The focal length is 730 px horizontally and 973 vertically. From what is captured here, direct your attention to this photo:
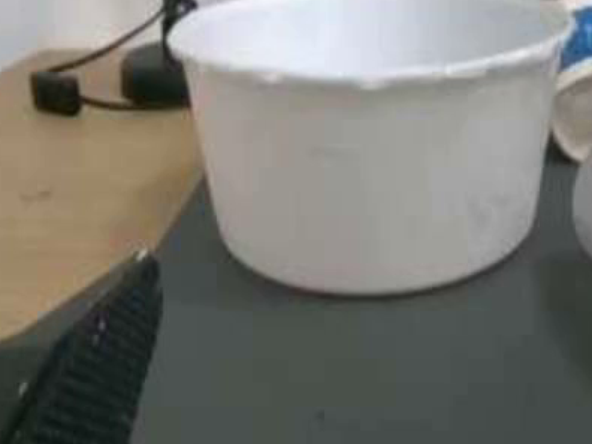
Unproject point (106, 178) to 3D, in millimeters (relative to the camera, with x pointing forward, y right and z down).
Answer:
(527, -129, -23)

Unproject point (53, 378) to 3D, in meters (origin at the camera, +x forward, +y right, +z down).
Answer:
(0.092, -0.028, 0.014)

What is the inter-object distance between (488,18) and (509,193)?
13.6 cm

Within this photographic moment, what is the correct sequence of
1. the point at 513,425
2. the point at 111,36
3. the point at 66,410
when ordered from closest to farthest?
the point at 66,410, the point at 513,425, the point at 111,36

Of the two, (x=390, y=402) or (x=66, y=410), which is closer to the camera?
(x=66, y=410)

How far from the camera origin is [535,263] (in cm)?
35.8

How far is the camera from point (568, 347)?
0.965 feet

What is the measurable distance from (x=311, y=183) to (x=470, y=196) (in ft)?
0.24

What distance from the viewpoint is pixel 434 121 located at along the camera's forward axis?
31.0 cm

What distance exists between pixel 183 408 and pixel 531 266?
0.18 meters

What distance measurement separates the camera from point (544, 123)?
36.1 cm

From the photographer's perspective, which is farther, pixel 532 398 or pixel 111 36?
pixel 111 36

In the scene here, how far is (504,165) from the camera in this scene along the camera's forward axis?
339mm

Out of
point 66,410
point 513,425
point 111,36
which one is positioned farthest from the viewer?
point 111,36

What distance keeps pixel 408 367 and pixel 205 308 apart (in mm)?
106

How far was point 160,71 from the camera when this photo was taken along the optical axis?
66.8cm

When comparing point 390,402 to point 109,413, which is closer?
point 109,413

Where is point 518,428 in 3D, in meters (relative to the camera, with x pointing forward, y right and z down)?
(0.255, 0.080, 0.056)

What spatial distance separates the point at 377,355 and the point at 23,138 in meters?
0.41

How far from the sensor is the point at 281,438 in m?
0.27

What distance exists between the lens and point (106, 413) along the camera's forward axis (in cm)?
10.4

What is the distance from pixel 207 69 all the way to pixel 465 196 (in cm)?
12.6

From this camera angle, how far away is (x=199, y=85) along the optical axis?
347mm
